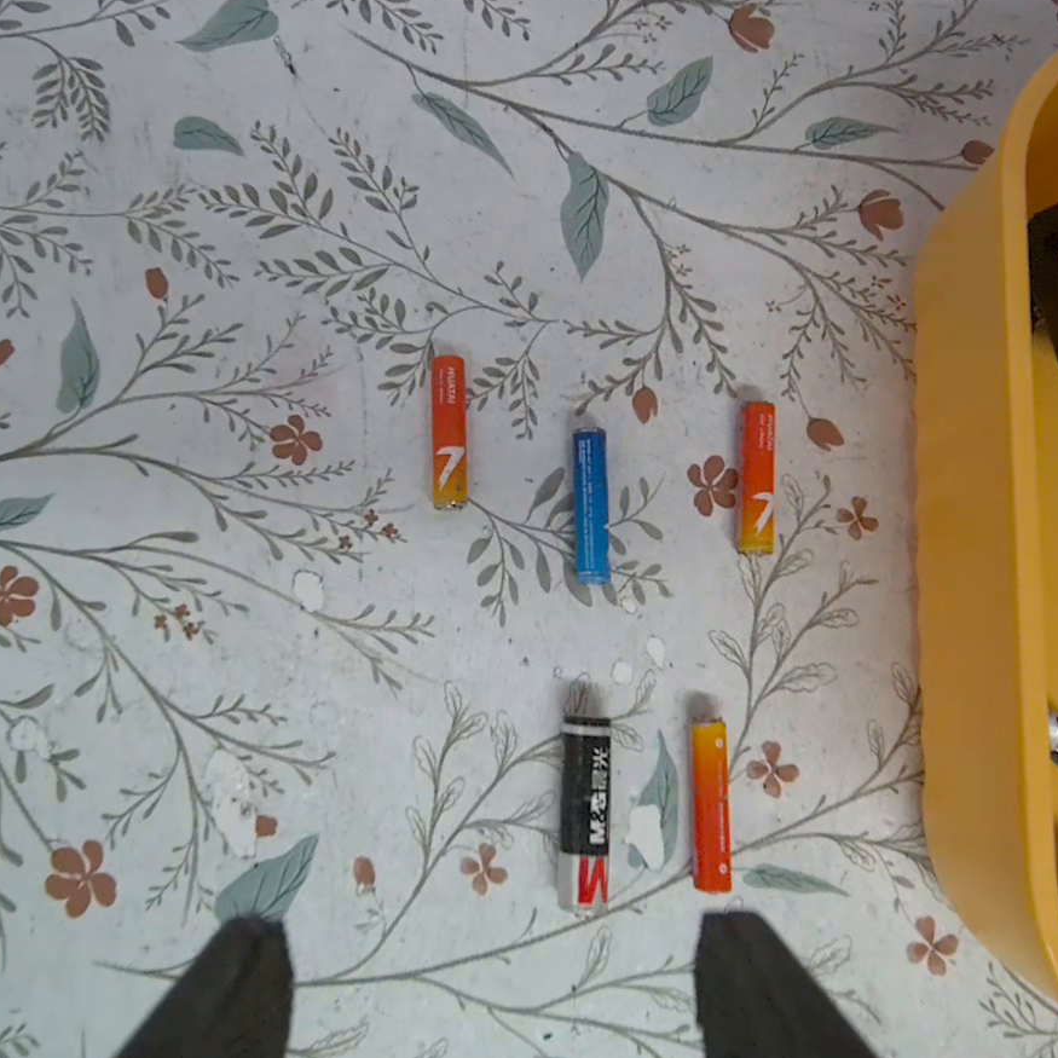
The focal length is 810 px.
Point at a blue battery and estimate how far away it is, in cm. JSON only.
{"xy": [589, 461], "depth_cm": 24.0}
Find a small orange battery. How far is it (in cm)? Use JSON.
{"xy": [758, 451], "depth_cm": 24.2}
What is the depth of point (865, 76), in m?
0.275
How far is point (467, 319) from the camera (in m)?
0.254
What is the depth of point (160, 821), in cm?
22.5
